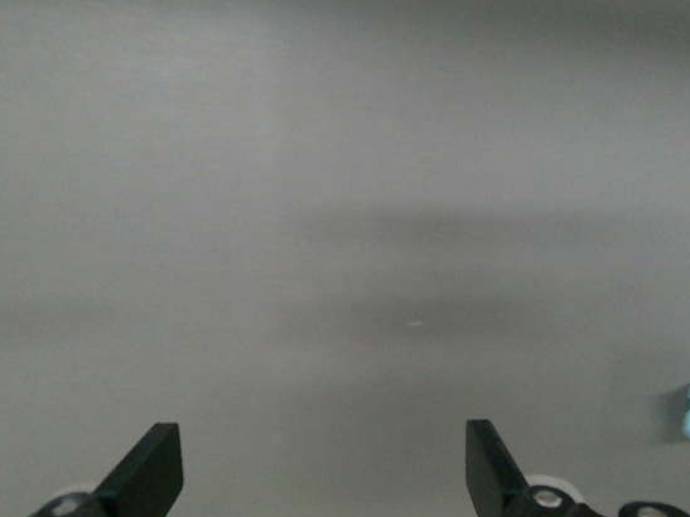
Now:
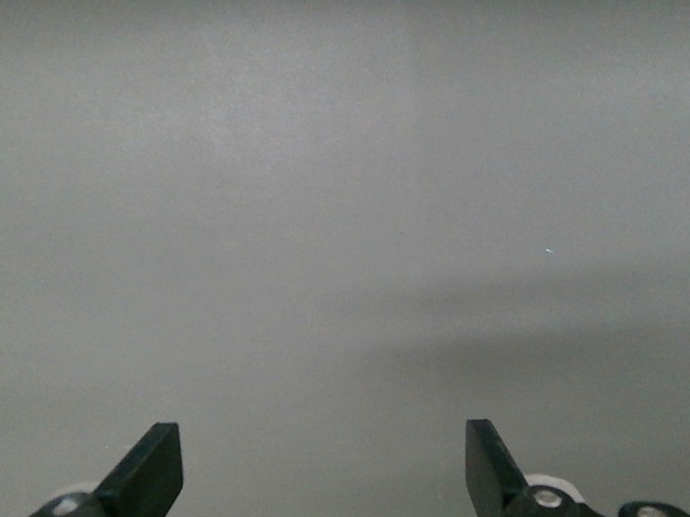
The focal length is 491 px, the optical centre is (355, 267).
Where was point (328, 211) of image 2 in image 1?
[164, 254]
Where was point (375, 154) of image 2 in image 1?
[224, 195]
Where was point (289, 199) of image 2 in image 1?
[116, 236]
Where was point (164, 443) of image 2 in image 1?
on the gripper
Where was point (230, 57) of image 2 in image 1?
[42, 50]
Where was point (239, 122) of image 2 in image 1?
[53, 135]
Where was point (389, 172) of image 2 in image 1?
[239, 217]
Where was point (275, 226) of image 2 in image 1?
[98, 265]
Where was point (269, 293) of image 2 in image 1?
[89, 339]
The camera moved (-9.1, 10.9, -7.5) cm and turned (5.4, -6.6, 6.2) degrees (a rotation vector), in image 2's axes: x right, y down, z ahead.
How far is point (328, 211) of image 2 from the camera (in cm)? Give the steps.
In image 1: (164, 254)
Lens distortion: small
Without the rotation = (164, 254) rotated by (-5.4, 6.6, -6.2) degrees = (228, 317)
Parallax in y = 317 - 211 = 106 px
Pixels from centre = 317 - 267 = 50 px
Depth = (focal length * move down - pixels from centre * move ahead) / parallax = (491 * 10.9 - 50 * (-7.5)) / 106 = (5351.9 - (-375)) / 106 = 5726.9 / 106 = 54.0 cm
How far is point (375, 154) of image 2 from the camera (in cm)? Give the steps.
In image 1: (224, 195)
Lens distortion: small
Without the rotation = (224, 195) rotated by (-5.4, 6.6, -6.2) degrees = (279, 254)
Parallax in y = 254 - 154 = 100 px
Pixels from centre = 254 - 267 = -13 px
Depth = (focal length * move down - pixels from centre * move ahead) / parallax = (491 * 10.9 - (-13) * (-7.5)) / 100 = (5351.9 - 97.5) / 100 = 5254.4 / 100 = 52.5 cm
